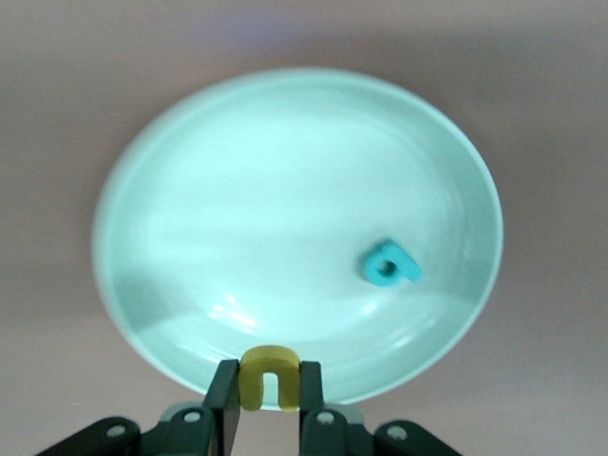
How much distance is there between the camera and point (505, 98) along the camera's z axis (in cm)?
19.9

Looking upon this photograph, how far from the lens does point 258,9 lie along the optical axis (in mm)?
173

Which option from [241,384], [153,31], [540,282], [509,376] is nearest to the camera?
[241,384]

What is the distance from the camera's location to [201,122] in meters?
0.18

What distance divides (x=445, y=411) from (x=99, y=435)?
271 mm

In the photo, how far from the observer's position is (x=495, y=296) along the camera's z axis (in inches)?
10.18

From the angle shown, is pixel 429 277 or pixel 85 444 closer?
pixel 85 444

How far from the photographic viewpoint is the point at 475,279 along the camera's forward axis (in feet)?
0.74

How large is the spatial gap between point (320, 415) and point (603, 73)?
0.20 m

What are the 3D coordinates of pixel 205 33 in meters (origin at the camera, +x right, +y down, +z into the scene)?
(-0.041, -0.081, 0.176)

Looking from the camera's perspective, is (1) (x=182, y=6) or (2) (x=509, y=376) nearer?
(1) (x=182, y=6)

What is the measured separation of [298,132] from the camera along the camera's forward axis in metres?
0.20

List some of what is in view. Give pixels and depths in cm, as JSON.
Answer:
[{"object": "green plate", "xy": [275, 211], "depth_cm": 21.6}]

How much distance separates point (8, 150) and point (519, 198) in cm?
25.5

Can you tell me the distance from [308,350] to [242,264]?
2.93 inches

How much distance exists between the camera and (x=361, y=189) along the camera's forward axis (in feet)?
0.70

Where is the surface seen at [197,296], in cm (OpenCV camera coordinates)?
(-6.0, 3.8, 23.7)

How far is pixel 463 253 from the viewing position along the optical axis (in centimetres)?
22.5
